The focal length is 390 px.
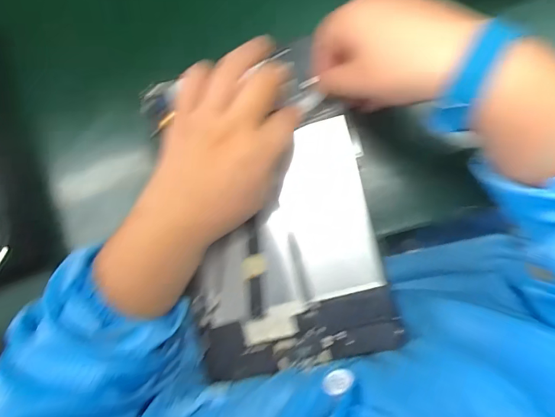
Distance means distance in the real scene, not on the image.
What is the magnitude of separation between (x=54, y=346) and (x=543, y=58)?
33.1 centimetres

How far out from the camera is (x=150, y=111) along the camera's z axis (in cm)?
31.1

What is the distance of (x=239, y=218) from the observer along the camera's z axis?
270 millimetres

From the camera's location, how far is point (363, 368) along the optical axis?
26.5 cm

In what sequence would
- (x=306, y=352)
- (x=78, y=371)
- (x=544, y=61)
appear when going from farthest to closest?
(x=306, y=352)
(x=78, y=371)
(x=544, y=61)

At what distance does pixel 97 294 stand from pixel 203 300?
7.6cm

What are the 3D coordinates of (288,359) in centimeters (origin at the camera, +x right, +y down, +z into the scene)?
(0.8, 11.0, 28.5)

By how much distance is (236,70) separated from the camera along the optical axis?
24.5 centimetres

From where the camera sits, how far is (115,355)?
25.1 centimetres

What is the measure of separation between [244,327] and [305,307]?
49 millimetres

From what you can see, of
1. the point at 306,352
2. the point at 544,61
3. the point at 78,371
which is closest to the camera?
the point at 544,61

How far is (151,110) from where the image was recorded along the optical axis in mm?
312

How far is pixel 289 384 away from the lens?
0.855 ft

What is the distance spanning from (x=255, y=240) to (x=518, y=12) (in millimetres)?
299

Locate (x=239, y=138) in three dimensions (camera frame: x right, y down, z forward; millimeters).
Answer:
(-24, -44, 248)

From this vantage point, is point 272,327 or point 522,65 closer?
point 522,65

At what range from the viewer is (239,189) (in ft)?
0.842

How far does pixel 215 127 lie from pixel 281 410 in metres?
0.178

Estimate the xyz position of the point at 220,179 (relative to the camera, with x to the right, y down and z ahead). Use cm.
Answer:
(-3.6, -1.8, 24.8)

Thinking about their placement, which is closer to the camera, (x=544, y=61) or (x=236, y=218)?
(x=544, y=61)

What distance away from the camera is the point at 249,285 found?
0.295 meters

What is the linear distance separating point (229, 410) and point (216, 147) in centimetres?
16.4
